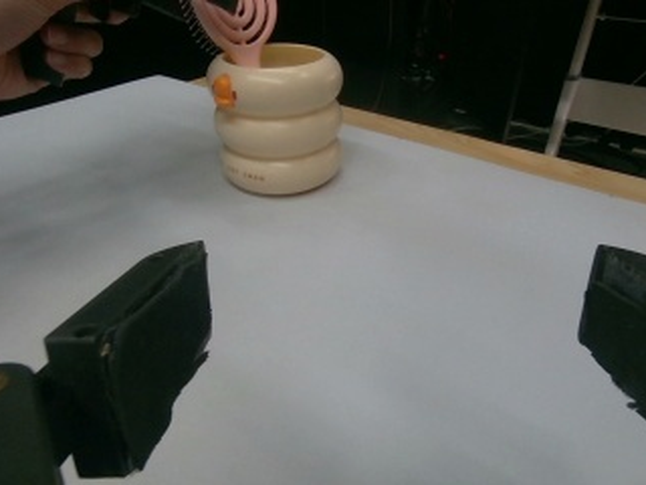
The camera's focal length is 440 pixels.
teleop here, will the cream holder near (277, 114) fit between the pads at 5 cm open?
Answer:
no
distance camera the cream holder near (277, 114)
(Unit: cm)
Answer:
Looks like 31.1 cm.
